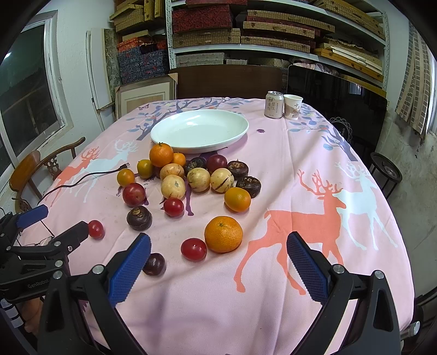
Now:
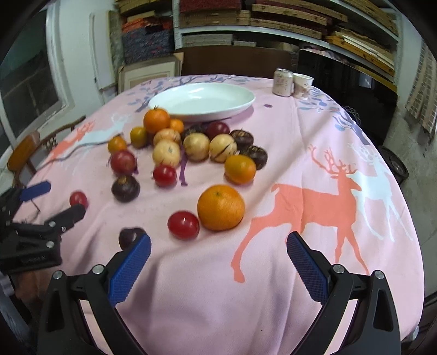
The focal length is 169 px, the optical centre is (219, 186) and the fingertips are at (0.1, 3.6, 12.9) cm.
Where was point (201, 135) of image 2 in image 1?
[202, 170]
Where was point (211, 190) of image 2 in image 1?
[215, 222]
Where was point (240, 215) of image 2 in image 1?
[239, 240]
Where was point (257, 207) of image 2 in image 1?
[253, 232]
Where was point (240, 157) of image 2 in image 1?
[237, 189]
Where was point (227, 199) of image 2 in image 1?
[228, 228]
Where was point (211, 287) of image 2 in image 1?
[219, 296]
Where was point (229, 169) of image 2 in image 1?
[228, 200]
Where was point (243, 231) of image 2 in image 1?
[242, 252]
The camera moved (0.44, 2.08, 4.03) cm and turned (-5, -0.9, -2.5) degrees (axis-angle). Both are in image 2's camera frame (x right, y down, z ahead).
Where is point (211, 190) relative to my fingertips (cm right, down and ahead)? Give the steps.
In image 1: (215, 222)
Lens distortion: small
With the camera's turn undone = (215, 222) rotated by (5, 0.9, 2.5) degrees = (216, 207)
Parallax in y = 207 - 190 = 17 px
Pixels from centre = 207 - 186 = 21 px
Depth = (focal length * move down - pixels from centre * move ahead) / parallax = (169 * 2.08 - 21 * 4.03) / 17 = (351.52 - 84.63) / 17 = 266.89 / 17 = 15.7 cm
Right of the camera = (x - centre x) * depth / focal length = (211 - 219) * 15.7 / 169 = -0.7 cm
Down from the camera = (y - centre y) * depth / focal length = (190 - 186) * 15.7 / 169 = 0.4 cm
Offset = (right, down, depth) - fingertips = (-0.7, 0.4, 15.7) - (0.1, 3.6, 12.9) = (-0.8, -3.2, 2.8) cm
If I closed now, would that point be between the fingertips? no
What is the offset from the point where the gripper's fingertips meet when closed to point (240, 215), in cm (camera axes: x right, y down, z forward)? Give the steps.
In image 1: (239, 240)
Lens distortion: too large to triangulate
Depth by eye ~ 15.8 cm
Right of the camera = (x - centre x) * depth / focal length = (240 - 219) * 15.8 / 169 = 2.0 cm
Down from the camera = (y - centre y) * depth / focal length = (215 - 186) * 15.8 / 169 = 2.7 cm
Offset = (right, down, depth) - fingertips = (2.0, 2.7, 15.8) - (0.1, 3.6, 12.9) = (1.9, -0.9, 2.9) cm
If I closed now, would that point be between the fingertips? no
